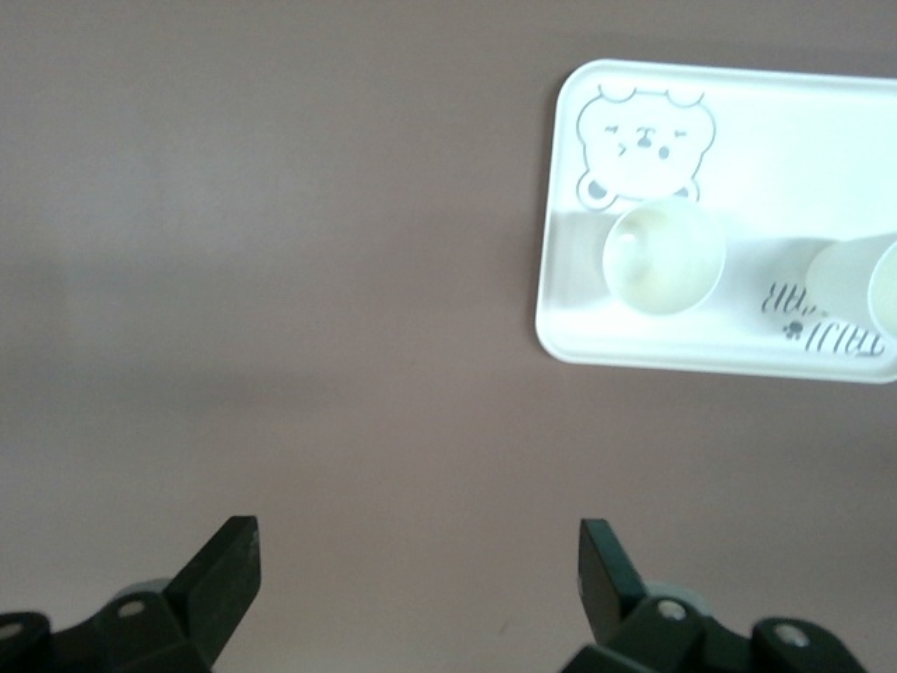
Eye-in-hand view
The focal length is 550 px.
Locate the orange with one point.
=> I'd need a view that shows the orange, and this one doesn't.
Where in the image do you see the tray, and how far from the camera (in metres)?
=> (785,140), 0.401 metres
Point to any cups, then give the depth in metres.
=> (663,260), 0.407 metres
